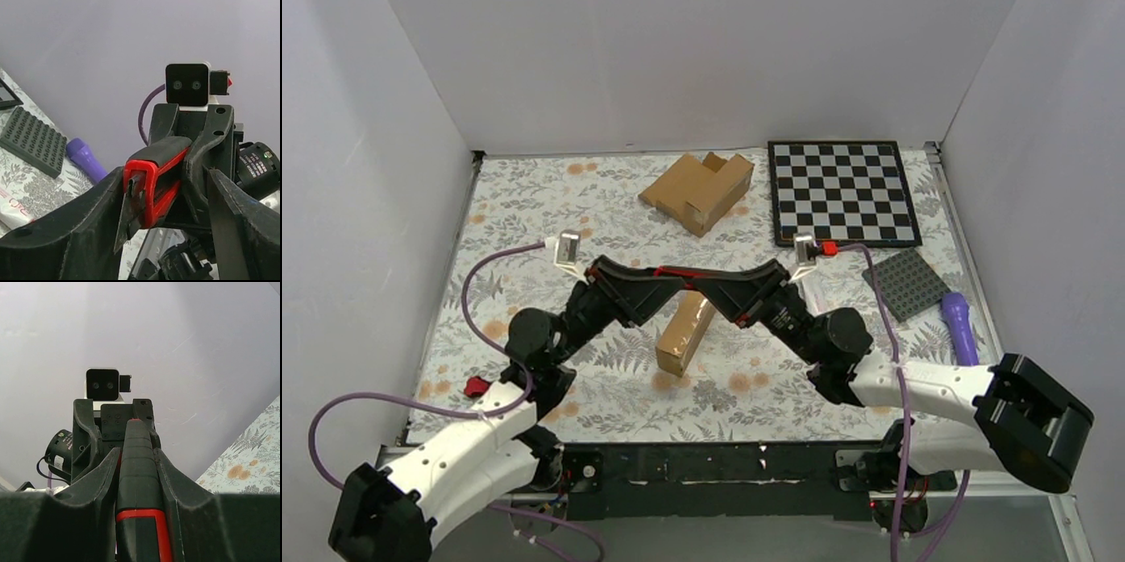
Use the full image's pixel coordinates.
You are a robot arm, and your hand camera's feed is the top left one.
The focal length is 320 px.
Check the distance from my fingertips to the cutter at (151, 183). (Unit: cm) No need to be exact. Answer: I'd put it at 3 centimetres.
